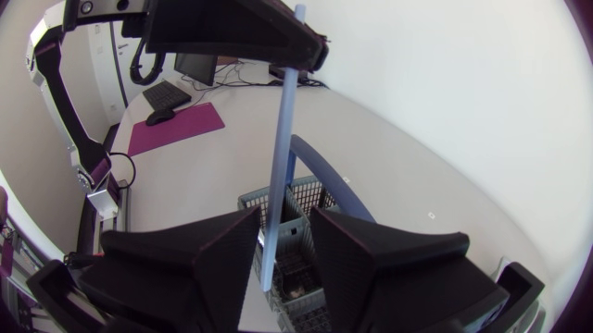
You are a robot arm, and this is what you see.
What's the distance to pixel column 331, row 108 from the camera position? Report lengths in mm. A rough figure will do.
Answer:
around 814mm
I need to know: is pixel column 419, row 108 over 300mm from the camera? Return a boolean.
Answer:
true
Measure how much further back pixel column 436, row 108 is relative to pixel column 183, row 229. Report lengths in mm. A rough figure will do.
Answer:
around 495mm
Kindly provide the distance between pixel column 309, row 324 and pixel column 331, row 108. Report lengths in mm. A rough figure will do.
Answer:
around 740mm
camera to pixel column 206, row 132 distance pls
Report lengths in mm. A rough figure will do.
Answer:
around 646mm
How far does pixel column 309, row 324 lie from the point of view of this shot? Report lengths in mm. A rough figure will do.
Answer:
around 228mm
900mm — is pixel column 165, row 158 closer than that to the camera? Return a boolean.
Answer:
true
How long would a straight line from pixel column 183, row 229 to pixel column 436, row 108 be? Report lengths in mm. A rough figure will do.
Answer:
around 742mm
